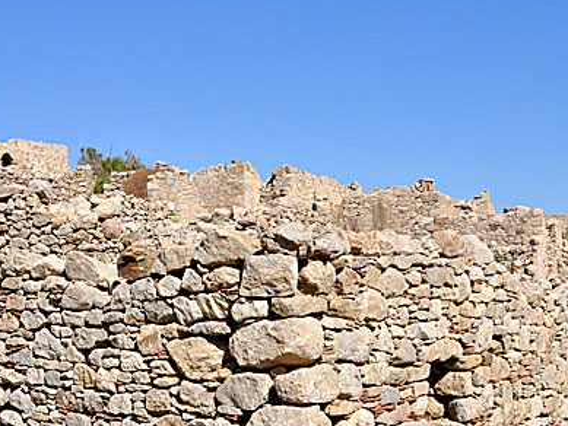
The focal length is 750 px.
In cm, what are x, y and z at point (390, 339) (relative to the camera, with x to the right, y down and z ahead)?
(89, 107, 638)

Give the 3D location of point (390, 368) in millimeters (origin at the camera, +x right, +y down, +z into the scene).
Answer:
(888, 1315, 6346)

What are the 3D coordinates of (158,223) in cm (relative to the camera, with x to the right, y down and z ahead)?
(-237, 21, 1388)

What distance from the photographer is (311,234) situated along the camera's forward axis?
19.5ft

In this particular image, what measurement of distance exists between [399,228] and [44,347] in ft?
36.8

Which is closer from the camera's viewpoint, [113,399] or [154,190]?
[113,399]

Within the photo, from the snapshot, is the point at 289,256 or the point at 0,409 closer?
the point at 289,256

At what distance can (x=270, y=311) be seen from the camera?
225 inches

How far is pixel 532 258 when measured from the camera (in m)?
10.8

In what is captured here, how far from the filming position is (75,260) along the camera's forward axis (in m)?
6.68

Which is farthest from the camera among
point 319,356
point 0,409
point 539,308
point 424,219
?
point 424,219

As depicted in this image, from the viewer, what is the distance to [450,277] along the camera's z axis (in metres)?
7.00

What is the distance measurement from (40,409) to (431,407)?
3.59 m

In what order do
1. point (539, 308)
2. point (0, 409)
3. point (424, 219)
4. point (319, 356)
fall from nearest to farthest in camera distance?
point (319, 356)
point (0, 409)
point (539, 308)
point (424, 219)

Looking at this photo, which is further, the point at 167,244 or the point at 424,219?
the point at 424,219

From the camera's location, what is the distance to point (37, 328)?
22.5 ft

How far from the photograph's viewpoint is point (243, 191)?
1693 centimetres

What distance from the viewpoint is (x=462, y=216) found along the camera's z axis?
46.3 feet

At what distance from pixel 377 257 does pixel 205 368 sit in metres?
1.72

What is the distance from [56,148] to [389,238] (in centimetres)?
1428

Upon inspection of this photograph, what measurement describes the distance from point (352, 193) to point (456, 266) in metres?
11.8

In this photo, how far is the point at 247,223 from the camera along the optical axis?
13.6 metres

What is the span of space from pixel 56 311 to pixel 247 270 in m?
2.10
